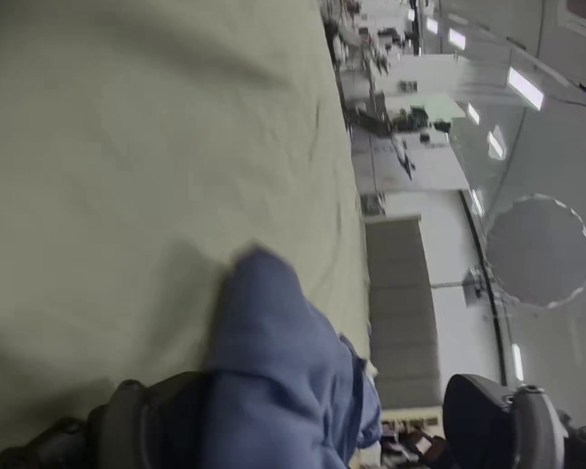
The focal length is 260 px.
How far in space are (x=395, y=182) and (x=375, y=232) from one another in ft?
6.19

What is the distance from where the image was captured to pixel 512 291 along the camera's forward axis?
4.097 ft

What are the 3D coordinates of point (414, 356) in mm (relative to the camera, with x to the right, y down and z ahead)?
(571, 584, 1038)

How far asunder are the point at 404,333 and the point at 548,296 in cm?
110.1

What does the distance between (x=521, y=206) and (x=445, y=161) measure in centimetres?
201.8

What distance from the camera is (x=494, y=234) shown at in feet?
4.78

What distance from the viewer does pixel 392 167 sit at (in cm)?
329.4

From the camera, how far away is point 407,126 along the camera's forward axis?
2501 millimetres

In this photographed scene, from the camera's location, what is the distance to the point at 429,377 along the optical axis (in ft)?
3.13

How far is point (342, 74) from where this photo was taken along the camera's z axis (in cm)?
368.4

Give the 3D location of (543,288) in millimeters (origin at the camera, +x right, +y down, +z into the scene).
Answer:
(1605, 313, 1099)

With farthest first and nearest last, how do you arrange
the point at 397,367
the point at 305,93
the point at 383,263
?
the point at 383,263
the point at 397,367
the point at 305,93

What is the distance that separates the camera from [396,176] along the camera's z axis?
10.388 feet

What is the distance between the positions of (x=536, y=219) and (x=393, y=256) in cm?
114.6

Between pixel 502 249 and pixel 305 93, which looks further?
pixel 502 249

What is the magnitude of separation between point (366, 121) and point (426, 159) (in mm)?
1229

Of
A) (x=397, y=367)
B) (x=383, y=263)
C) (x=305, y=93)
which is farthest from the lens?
(x=383, y=263)

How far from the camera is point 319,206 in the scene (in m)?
0.41

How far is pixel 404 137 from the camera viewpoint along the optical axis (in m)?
2.56

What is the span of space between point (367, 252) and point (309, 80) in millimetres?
1165

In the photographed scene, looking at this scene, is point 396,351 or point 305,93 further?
point 396,351

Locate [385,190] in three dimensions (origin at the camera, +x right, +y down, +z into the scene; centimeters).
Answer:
(114.7, -56.8, 306.5)

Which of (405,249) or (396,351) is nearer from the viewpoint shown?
(396,351)
